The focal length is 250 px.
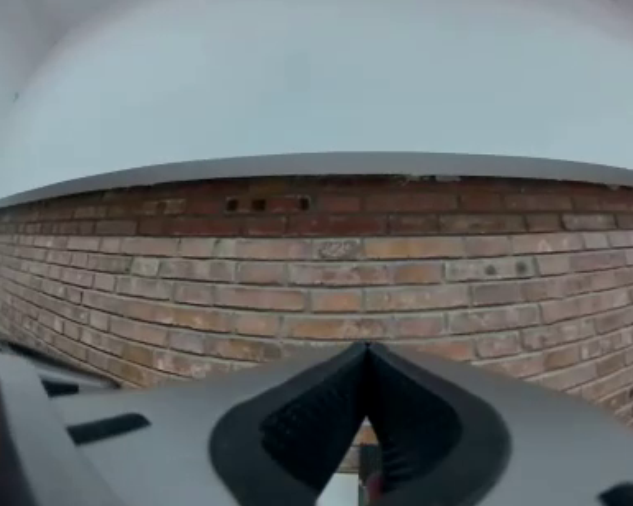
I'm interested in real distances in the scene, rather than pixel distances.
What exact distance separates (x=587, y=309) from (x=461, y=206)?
1.500ft

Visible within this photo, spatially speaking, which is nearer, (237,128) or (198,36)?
(237,128)

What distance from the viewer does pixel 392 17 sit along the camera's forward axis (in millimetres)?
540

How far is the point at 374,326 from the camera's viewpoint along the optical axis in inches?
20.79

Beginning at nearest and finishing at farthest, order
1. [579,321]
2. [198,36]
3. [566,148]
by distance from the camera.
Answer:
1. [566,148]
2. [579,321]
3. [198,36]

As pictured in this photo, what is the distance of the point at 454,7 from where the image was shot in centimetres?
51.9

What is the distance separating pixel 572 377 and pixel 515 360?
193mm

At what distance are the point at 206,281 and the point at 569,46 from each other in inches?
56.01

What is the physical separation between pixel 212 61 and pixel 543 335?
1.160m

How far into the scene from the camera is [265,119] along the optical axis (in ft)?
1.706

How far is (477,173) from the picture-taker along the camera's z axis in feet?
1.600

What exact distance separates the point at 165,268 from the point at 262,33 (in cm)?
73.8

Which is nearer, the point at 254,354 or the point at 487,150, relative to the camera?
the point at 487,150

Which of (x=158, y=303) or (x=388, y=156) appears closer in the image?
(x=388, y=156)

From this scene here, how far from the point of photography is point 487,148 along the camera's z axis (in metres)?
0.412

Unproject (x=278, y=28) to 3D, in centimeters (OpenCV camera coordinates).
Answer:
(-14.8, -67.2, 59.3)

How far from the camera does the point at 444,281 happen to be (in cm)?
51.5

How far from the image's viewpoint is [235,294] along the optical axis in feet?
1.981

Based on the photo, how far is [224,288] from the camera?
613 millimetres

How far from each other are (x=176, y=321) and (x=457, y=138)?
0.797 meters

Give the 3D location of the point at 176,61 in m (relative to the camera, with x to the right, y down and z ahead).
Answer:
(-0.479, -0.587, 0.636)

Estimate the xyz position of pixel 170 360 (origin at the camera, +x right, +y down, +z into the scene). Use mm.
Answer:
(-382, 279, 604)

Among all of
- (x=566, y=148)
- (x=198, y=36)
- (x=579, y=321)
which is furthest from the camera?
(x=198, y=36)
